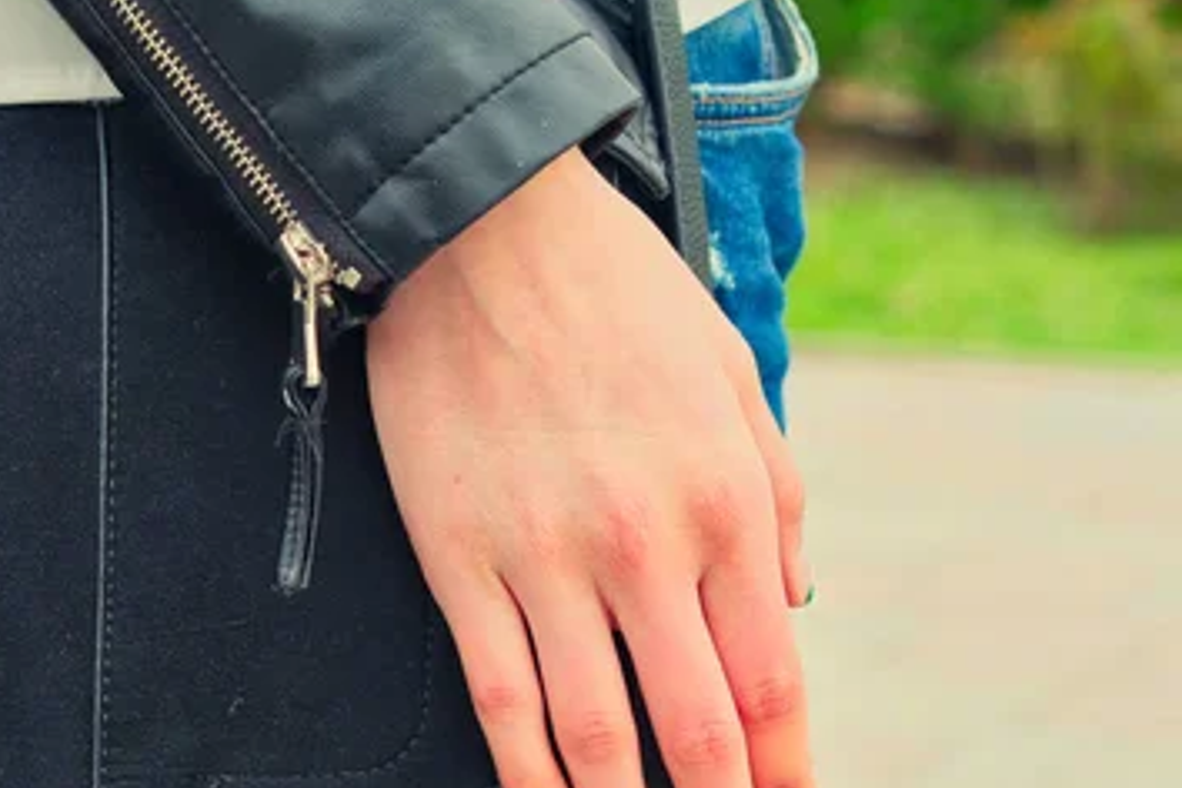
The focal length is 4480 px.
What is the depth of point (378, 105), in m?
0.925
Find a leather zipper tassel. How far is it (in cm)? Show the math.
Location: (305, 409)
Opposite edges: (295, 596), (308, 232)
Size in pixels = sqrt((308 - 295)^2 + (596 - 232)^2) = 364 px
Real size: about 7.8 cm
Depth = focal length * real size / size in pixels = 4480 * 7.8 / 364 = 96.0 cm
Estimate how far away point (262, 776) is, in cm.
98.2
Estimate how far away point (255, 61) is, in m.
0.932
